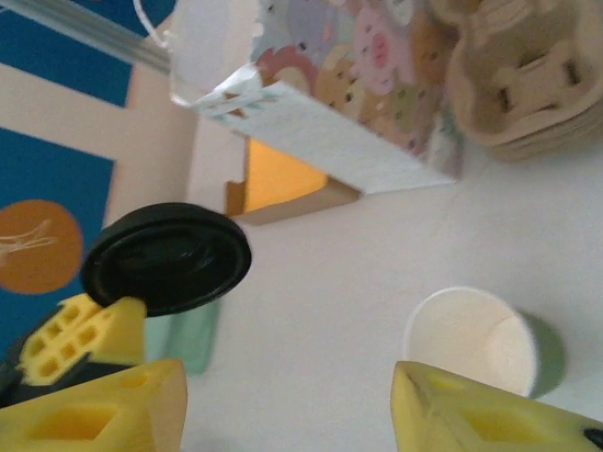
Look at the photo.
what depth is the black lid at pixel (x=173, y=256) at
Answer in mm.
About 238 millimetres.
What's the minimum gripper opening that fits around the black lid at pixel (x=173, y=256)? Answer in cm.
8.6 centimetres or so.
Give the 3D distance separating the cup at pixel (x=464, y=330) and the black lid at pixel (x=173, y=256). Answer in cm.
Roughly 23.1 centimetres.
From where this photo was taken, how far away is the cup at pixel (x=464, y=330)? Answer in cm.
Roughly 33.2 centimetres.
